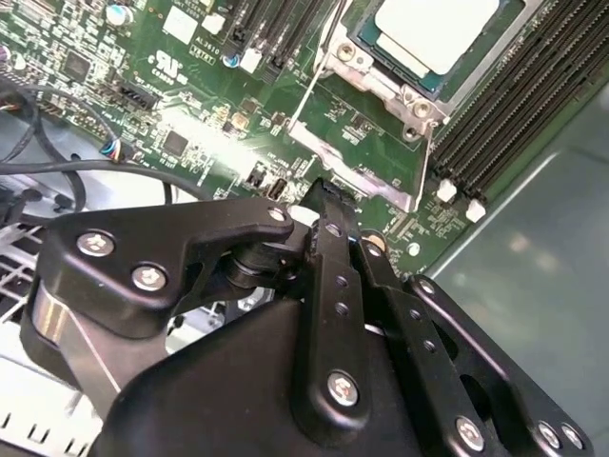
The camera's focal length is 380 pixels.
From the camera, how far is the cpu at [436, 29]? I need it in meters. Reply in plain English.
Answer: The distance from the camera to the cpu at [436, 29] is 0.168 m.
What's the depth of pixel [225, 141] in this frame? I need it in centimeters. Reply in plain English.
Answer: From the lens, pixel [225, 141] is about 20.3 cm away.
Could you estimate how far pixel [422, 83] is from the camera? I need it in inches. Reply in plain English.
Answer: The camera sees pixel [422, 83] at a depth of 7.2 in.
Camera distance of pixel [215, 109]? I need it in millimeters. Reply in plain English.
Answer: The distance between the lens and pixel [215, 109] is 196 mm.
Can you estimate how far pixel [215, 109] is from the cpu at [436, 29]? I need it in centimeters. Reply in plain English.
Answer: The straight-line distance between the cpu at [436, 29] and pixel [215, 109] is 11.3 cm.
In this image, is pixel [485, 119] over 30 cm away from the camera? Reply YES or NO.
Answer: NO
